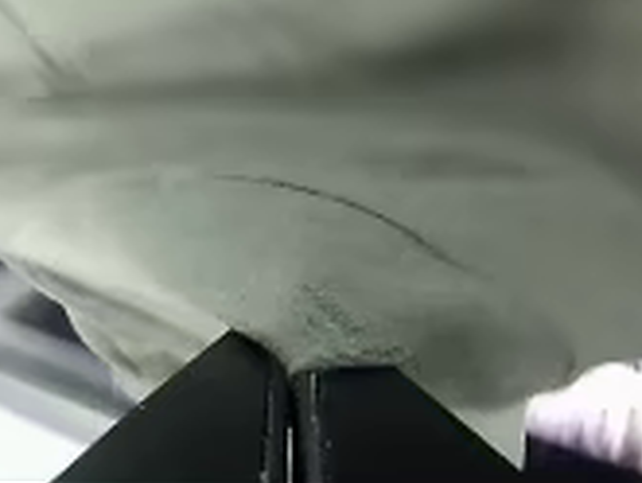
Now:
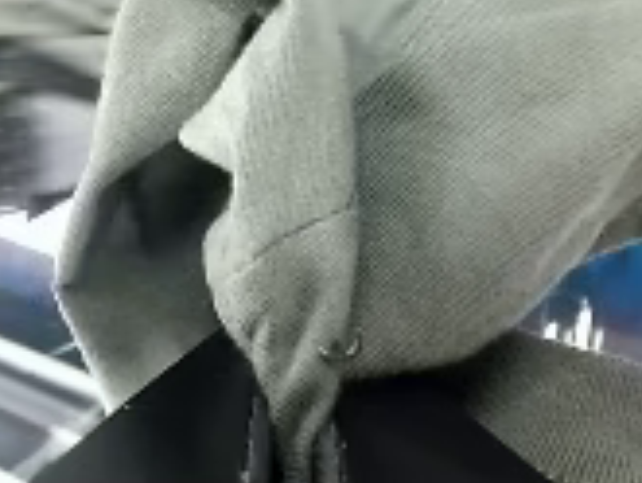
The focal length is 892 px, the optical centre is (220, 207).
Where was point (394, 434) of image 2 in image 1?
on the gripper
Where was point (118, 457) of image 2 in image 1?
on the gripper
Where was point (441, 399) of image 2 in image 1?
on the gripper
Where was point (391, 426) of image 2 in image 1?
on the gripper
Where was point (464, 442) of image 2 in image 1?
on the gripper
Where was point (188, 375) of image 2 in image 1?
on the gripper
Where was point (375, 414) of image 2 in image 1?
on the gripper
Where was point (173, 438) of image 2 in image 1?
on the gripper
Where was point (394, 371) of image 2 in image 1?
on the gripper
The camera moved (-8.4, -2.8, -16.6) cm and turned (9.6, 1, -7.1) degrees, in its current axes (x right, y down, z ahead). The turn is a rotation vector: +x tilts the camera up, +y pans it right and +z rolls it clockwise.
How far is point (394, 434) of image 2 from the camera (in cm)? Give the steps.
In image 1: it moves with the camera, so can't triangulate
Depth ≈ 11.8 cm
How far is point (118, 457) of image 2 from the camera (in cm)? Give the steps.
In image 1: it moves with the camera, so can't triangulate
Depth ≈ 10.9 cm
